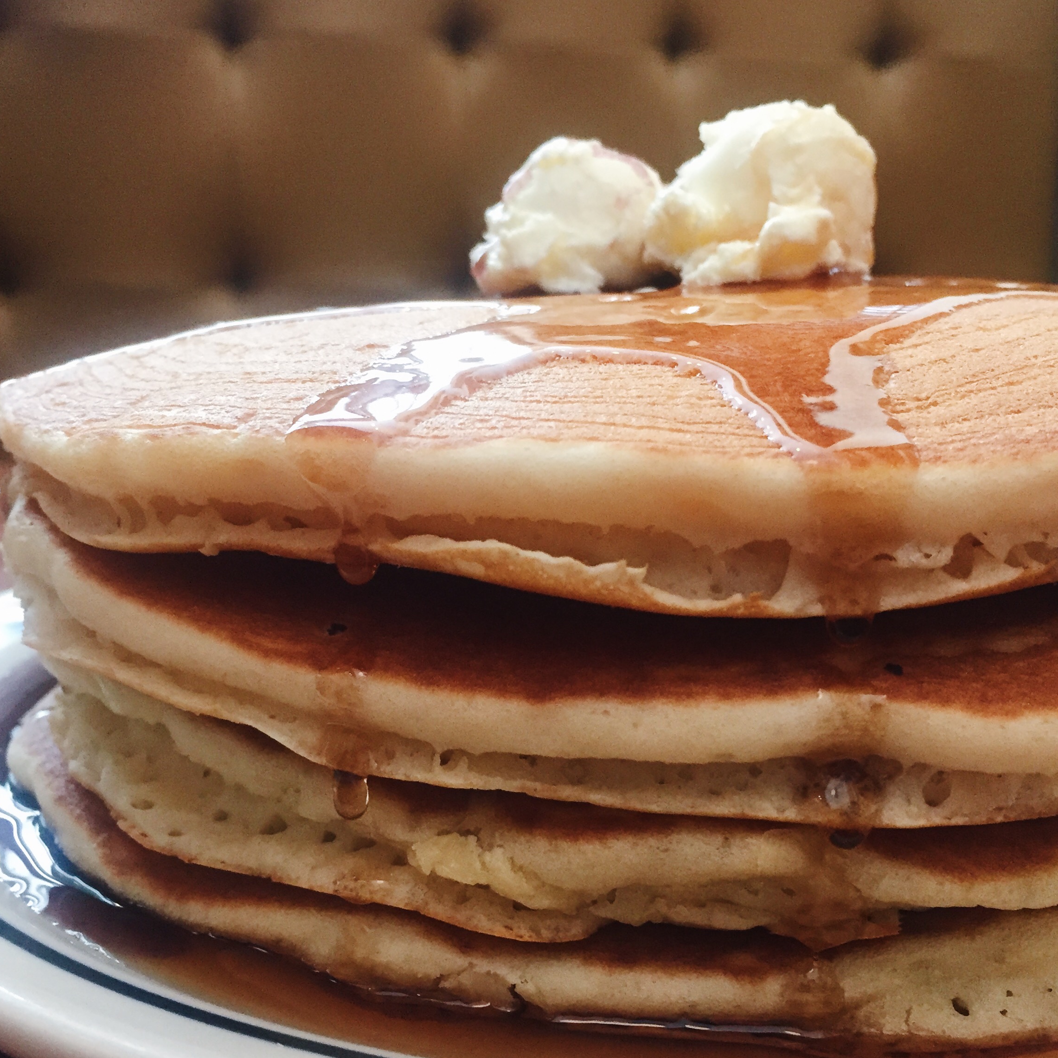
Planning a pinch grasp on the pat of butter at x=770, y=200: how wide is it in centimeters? 2.3 cm
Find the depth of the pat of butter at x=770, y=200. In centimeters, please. 15.4 cm
